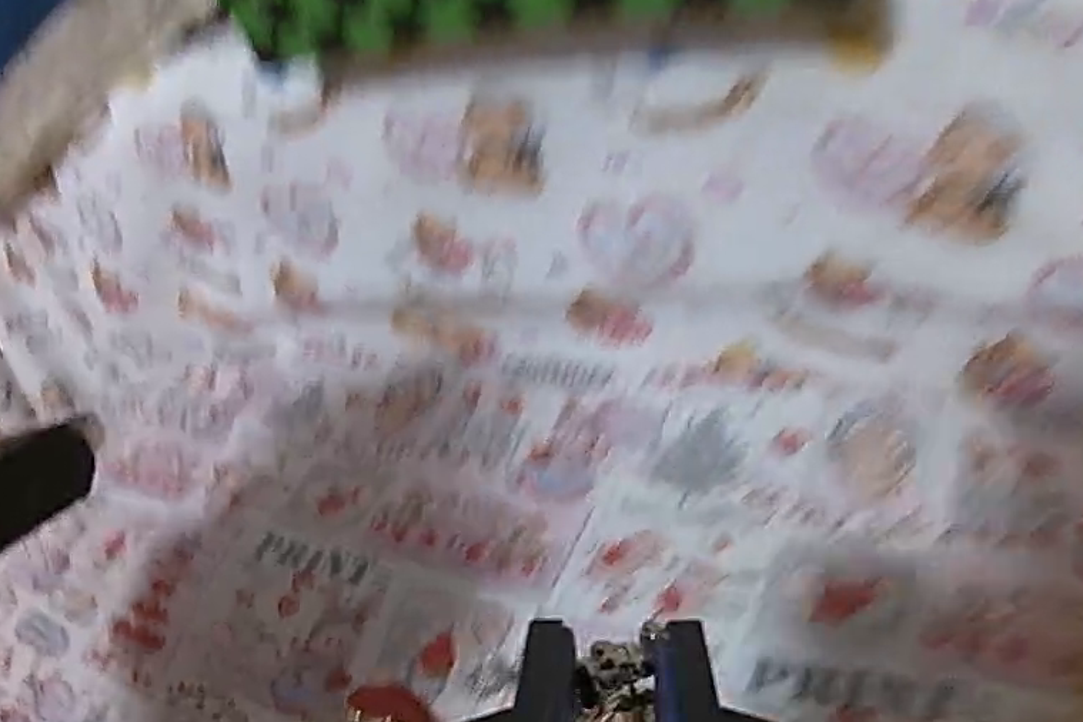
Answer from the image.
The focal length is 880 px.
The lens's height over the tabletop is 203 mm.
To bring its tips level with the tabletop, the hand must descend 89 mm.
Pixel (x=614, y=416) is 0 mm above the tabletop.
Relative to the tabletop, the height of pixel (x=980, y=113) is 101 mm.
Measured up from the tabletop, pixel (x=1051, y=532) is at 0 mm.
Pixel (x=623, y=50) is 121 mm above the tabletop.
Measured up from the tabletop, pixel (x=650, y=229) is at 65 mm.
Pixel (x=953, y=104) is 103 mm above the tabletop.
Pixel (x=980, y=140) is 94 mm above the tabletop.
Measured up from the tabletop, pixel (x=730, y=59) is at 116 mm.
